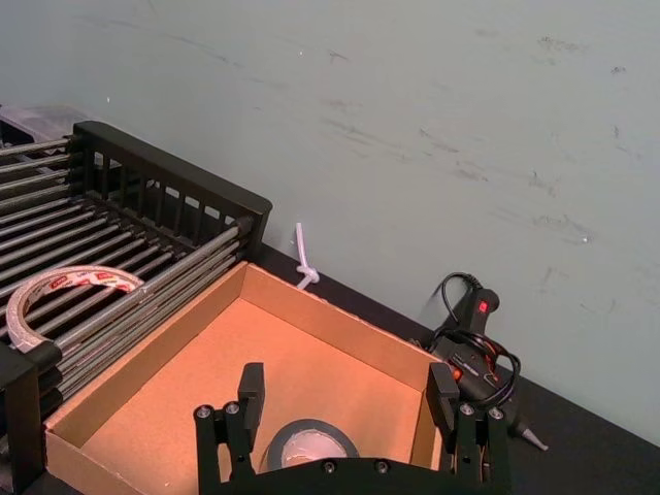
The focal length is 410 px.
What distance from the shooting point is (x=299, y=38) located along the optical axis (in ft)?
1.277

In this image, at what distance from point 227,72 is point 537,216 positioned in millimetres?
345

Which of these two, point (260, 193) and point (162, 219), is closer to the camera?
point (162, 219)

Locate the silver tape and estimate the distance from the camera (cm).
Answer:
(310,450), 25.6 cm

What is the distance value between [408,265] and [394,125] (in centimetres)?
14.5

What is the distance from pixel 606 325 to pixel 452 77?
0.895 ft

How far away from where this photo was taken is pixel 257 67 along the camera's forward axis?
0.416m

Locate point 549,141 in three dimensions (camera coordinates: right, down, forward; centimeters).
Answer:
(18.5, -9.6, 34.4)

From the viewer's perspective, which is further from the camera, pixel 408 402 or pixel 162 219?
pixel 162 219

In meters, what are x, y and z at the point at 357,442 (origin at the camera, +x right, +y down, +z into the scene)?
(0.018, 0.137, 0.292)

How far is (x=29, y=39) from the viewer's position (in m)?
0.522

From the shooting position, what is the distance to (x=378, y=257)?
0.444 metres

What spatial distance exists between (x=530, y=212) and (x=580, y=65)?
0.407ft

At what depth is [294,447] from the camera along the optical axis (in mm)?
252

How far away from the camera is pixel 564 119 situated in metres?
0.333

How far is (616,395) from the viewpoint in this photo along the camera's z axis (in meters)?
0.403

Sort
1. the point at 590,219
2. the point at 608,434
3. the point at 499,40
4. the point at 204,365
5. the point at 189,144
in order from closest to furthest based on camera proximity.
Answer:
the point at 204,365
the point at 499,40
the point at 590,219
the point at 608,434
the point at 189,144

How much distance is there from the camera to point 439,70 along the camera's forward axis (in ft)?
1.163
